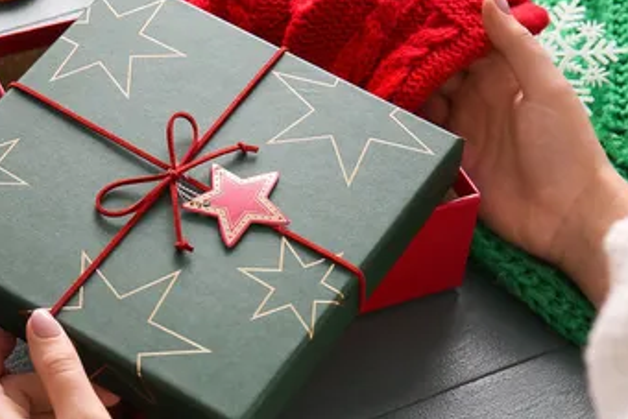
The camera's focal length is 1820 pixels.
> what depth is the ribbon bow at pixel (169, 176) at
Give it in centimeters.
The camera is 92.5 centimeters from the ribbon bow at pixel (169, 176).
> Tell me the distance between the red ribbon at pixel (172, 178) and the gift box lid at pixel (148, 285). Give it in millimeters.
Close to 62 millimeters.
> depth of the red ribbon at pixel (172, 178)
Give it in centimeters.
Roughly 92.5 centimeters from the viewpoint.
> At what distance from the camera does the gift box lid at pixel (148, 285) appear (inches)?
I'd estimate 35.3 inches.
